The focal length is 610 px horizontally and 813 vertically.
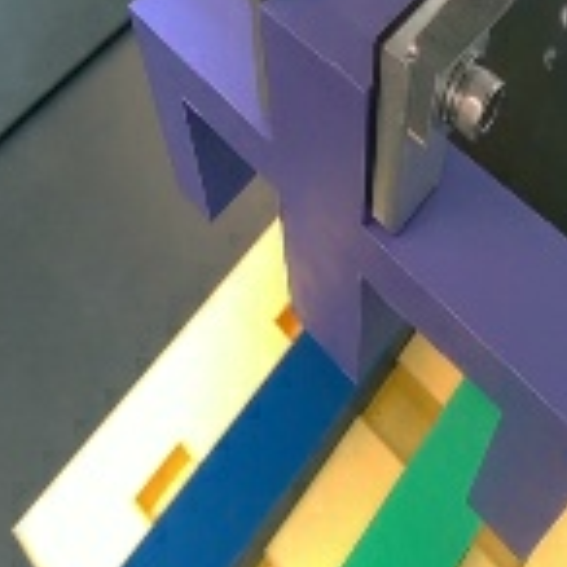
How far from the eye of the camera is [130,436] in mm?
324

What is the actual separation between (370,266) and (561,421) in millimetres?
53

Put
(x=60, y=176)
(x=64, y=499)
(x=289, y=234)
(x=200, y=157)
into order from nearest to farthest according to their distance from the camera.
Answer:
(x=289, y=234), (x=200, y=157), (x=64, y=499), (x=60, y=176)

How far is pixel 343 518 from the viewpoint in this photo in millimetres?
299

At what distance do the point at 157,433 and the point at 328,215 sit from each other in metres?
0.197

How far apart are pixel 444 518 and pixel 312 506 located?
67 mm

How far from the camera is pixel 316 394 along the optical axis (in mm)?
296

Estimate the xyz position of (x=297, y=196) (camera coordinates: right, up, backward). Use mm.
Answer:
(4, 18, -166)

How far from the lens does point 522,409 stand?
0.447 ft

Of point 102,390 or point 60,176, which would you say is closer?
point 102,390

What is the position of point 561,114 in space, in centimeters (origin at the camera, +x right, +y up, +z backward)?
(15.4, 7.0, -32.6)

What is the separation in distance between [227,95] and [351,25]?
54 mm

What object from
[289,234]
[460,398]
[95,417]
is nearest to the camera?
[289,234]

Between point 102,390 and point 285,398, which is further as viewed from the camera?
point 102,390

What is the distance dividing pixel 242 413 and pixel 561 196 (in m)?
0.208

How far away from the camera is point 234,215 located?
1.437 feet

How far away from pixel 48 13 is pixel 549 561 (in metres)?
0.462

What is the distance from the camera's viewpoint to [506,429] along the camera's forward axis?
146mm

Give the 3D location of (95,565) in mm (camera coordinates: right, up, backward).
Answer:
(-91, -103, -301)

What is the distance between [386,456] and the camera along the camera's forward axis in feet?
1.012

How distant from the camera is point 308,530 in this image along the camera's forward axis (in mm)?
298

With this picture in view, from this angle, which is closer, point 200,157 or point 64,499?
point 200,157

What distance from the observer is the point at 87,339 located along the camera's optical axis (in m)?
0.410
